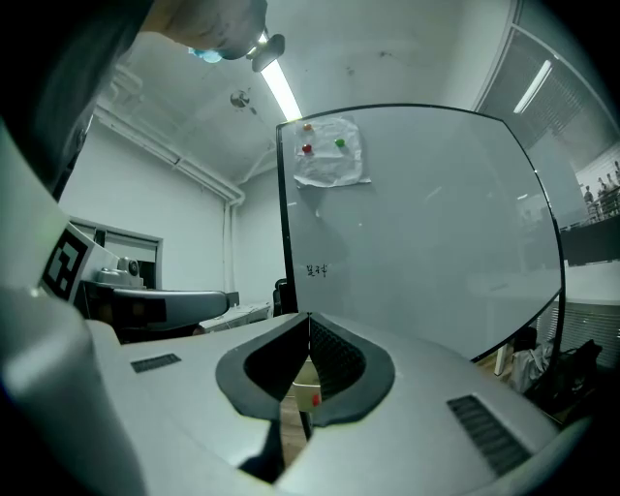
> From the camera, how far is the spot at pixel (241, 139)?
1946 mm
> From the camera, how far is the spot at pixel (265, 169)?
2574 mm
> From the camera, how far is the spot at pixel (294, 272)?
351 mm
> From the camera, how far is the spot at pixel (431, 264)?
288 mm
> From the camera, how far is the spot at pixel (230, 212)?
2654 mm
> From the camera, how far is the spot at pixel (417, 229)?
307 mm
